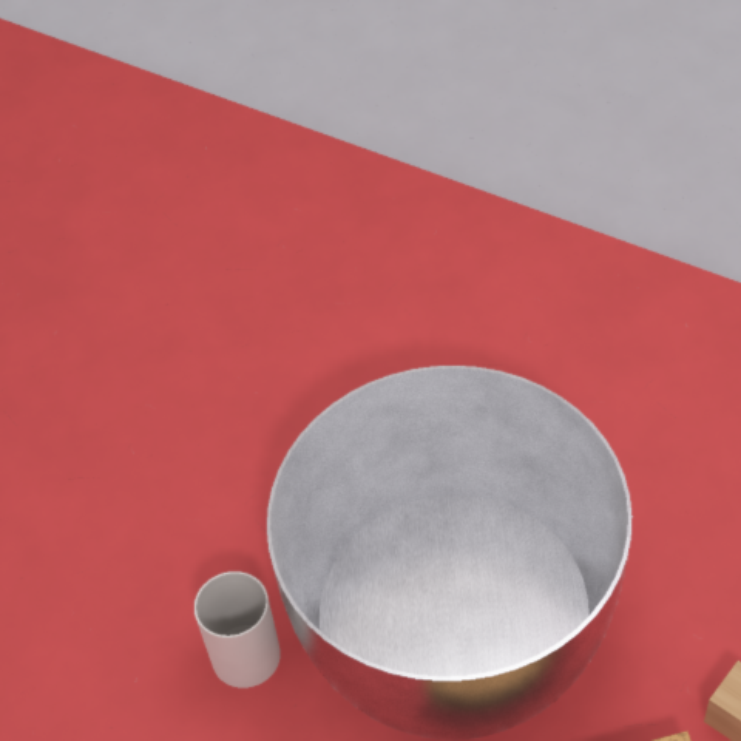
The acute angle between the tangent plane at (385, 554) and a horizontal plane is 0°.
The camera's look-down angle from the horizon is 54°.
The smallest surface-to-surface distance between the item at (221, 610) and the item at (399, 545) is 0.009 meters.
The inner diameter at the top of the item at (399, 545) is 0.213 meters.
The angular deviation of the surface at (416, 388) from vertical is 1°.
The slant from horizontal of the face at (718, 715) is 89°.
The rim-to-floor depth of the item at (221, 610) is 0.069 meters.
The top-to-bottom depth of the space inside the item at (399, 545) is 0.125 meters.
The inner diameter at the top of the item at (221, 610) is 0.043 meters.
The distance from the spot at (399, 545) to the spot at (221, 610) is 0.130 meters.
